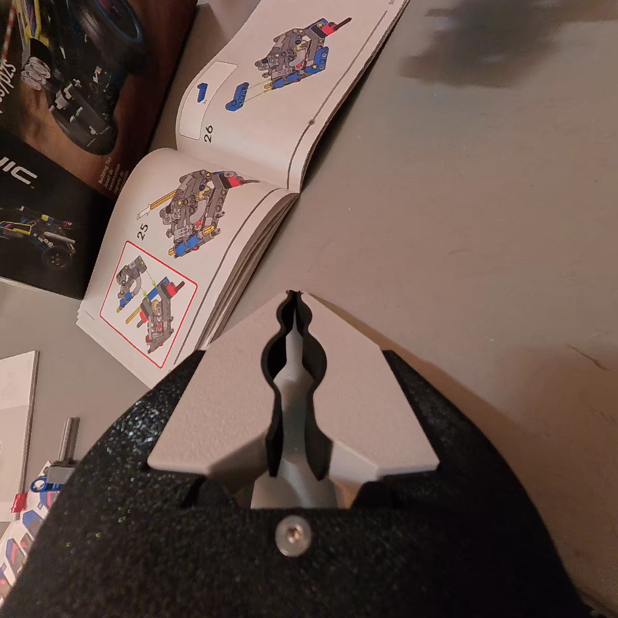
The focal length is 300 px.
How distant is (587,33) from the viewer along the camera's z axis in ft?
0.487

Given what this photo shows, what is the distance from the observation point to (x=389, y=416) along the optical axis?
75mm

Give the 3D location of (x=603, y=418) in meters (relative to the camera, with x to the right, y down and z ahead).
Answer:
(0.101, 0.038, 0.107)

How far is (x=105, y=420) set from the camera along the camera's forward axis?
16.9 centimetres

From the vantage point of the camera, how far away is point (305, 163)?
166 mm

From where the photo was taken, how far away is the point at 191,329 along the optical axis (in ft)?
0.521

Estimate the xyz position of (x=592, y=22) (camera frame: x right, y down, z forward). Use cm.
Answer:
(12.6, -12.6, 14.9)

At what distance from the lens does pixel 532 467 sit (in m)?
0.108

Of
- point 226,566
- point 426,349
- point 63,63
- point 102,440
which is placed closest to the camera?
point 226,566

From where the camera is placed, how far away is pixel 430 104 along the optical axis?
16.3 cm

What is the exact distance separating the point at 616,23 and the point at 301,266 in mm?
171

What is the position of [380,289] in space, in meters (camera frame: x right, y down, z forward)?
(0.033, -0.009, 0.143)

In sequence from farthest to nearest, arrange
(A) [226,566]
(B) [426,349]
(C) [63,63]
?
(C) [63,63]
(B) [426,349]
(A) [226,566]

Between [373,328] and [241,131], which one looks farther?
[241,131]

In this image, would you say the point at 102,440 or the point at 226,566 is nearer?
the point at 226,566

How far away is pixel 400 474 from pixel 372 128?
16.9 cm

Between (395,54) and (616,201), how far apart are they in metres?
0.132

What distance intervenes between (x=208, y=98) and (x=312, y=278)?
136mm

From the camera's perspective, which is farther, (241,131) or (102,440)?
(241,131)

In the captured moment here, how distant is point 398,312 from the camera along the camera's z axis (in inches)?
5.43

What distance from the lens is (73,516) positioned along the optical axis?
5.2cm

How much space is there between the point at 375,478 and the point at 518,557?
0.083 ft

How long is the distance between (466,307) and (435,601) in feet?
0.358
